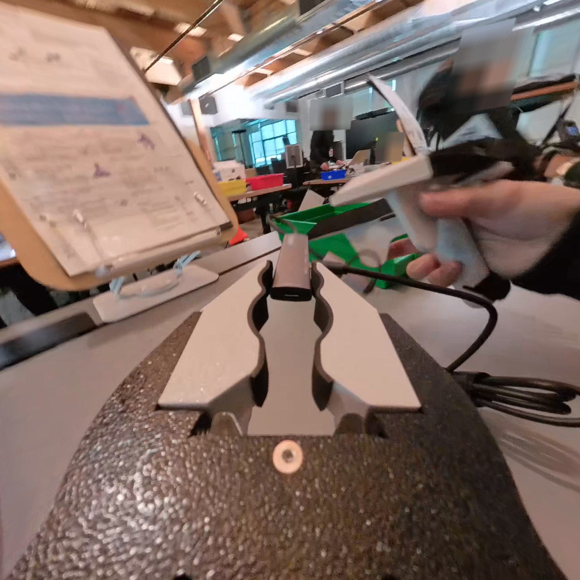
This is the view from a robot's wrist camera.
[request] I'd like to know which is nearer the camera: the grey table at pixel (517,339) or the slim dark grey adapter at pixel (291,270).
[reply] The slim dark grey adapter.
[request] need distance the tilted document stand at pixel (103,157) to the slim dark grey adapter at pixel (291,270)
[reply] 44.8 cm.
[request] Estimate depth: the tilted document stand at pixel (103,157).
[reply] 39.3 cm.
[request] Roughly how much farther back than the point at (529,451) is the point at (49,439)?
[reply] 5.5 cm.
